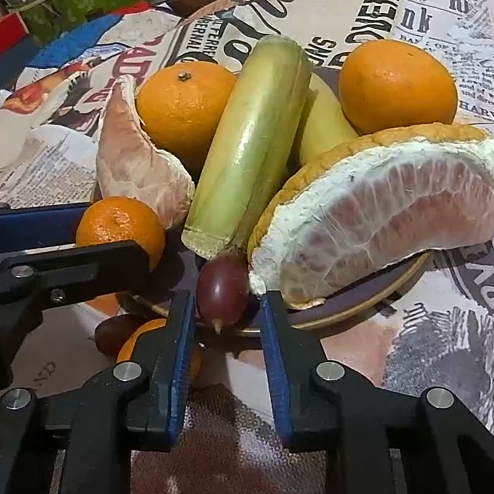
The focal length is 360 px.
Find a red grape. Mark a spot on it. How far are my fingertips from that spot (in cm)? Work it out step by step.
Where the fingertips would meet: pixel (226, 316), depth ~ 12.9 cm
Red grape: pixel (220, 284), depth ~ 12.8 cm
Forward = object depth - fingertip depth = 12.8 - 12.9 = -0.1 cm
Right of the fingertips ~ -0.2 cm
Down from the fingertips ~ -1.2 cm
Total distance = sqrt(forward**2 + right**2 + down**2) = sqrt((-0.1)**2 + (-0.2)**2 + (-1.2)**2) = 1.2 cm
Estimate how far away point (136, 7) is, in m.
0.952
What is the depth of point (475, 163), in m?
0.114
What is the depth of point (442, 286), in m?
0.133
